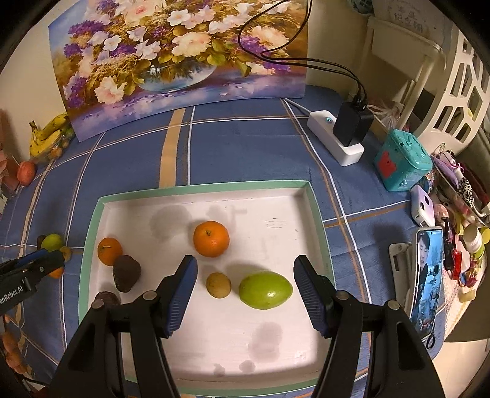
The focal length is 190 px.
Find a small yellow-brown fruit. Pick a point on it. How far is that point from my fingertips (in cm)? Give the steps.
Where the fingertips would meet: pixel (245, 261), depth ≈ 12.9 cm
Small yellow-brown fruit: pixel (218, 285), depth ≈ 16.9 cm
Ahead = object depth - fingertip depth = 16.9 - 12.9 = 4.0 cm
Right of the fingertips ≈ -2.6 cm
Down from the fingertips ≈ 3.5 cm
Total distance = √(ahead² + right² + down²) = √(4.0² + (-2.6)² + 3.5²) = 5.9 cm
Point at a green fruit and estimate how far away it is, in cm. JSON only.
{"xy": [265, 290], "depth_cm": 15.5}
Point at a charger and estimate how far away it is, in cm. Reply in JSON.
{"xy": [343, 134], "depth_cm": 24.5}
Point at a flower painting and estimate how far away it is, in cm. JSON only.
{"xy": [184, 61], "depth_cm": 27.2}
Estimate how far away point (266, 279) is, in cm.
16.1
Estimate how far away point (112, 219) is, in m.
0.226
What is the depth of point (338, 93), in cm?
40.9
